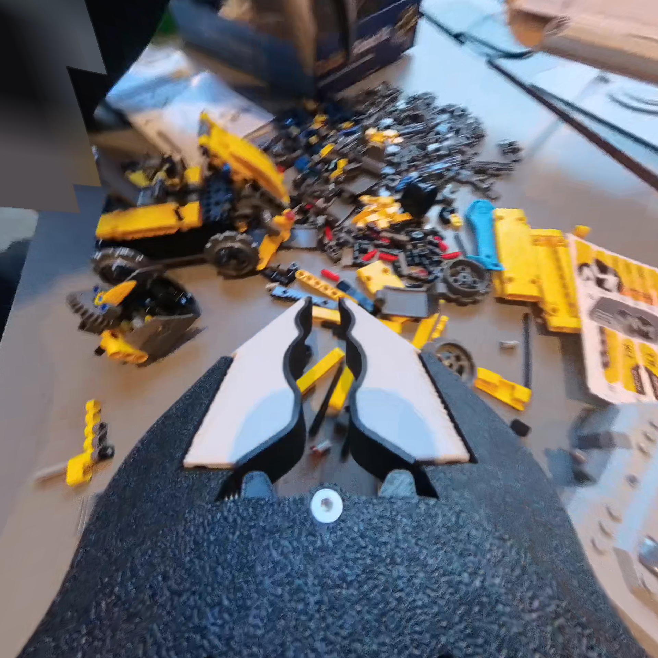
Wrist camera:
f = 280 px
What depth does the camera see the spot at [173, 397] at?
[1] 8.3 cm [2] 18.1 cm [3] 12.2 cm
2
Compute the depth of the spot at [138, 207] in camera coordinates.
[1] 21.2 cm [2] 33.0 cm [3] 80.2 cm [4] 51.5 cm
1
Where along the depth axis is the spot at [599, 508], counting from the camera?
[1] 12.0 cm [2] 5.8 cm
1
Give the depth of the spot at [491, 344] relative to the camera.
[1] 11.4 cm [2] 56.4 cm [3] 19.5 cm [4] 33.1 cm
3
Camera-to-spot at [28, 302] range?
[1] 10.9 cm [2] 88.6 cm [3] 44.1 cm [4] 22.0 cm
4
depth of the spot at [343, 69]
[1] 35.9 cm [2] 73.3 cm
1
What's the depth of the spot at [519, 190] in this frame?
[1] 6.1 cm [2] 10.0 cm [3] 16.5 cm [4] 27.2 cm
4
